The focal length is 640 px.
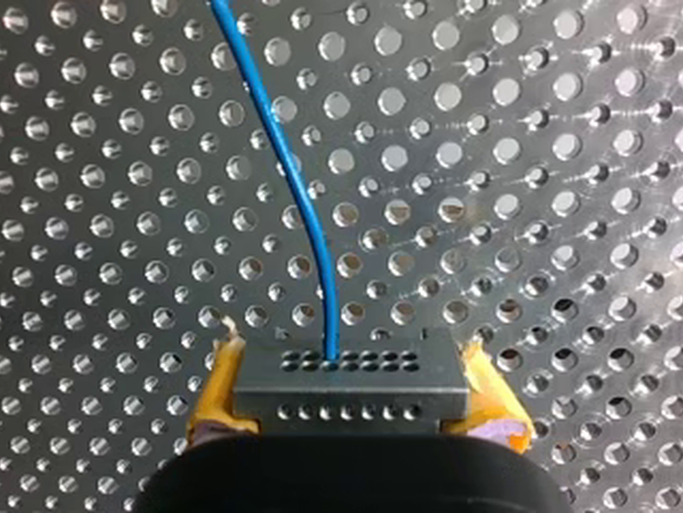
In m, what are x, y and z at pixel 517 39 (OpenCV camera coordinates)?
(0.060, -0.074, 0.221)

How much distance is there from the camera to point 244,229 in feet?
0.832

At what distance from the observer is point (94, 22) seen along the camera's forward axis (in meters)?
0.242

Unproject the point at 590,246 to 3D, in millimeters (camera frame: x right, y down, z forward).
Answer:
(91, -3, 235)

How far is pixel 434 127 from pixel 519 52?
3.7cm

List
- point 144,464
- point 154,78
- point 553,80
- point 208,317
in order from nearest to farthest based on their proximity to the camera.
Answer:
point 553,80, point 154,78, point 208,317, point 144,464

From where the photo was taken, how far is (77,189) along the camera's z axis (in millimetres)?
260

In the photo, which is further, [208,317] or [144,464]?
[144,464]

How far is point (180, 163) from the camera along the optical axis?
25.1 cm

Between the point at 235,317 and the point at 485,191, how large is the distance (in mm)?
111

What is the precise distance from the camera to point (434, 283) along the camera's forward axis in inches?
9.81

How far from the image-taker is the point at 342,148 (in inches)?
9.43

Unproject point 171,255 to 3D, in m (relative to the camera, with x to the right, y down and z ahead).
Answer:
(-0.069, 0.000, 0.261)

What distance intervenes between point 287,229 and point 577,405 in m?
0.133

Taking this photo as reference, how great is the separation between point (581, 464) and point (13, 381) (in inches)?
9.72

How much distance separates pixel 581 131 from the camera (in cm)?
22.5

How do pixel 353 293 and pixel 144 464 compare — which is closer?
pixel 353 293

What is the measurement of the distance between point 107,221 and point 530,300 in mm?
171

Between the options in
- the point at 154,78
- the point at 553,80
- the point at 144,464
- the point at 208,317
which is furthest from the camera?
the point at 144,464

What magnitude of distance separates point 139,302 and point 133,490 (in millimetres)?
92

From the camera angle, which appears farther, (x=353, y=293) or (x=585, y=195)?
(x=353, y=293)

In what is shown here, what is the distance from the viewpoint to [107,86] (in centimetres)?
24.8

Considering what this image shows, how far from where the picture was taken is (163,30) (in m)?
0.239
